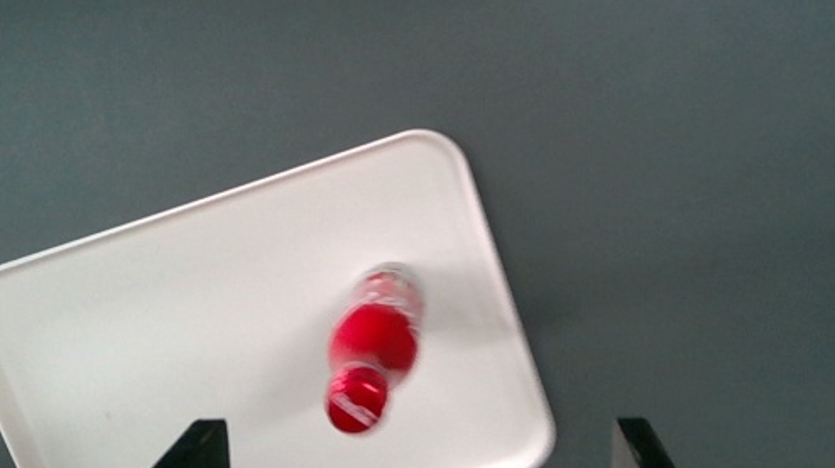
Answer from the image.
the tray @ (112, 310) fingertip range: 39.6 cm.
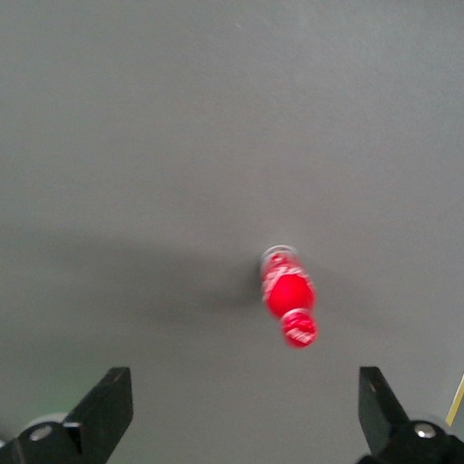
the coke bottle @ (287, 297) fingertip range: 21.1 cm.
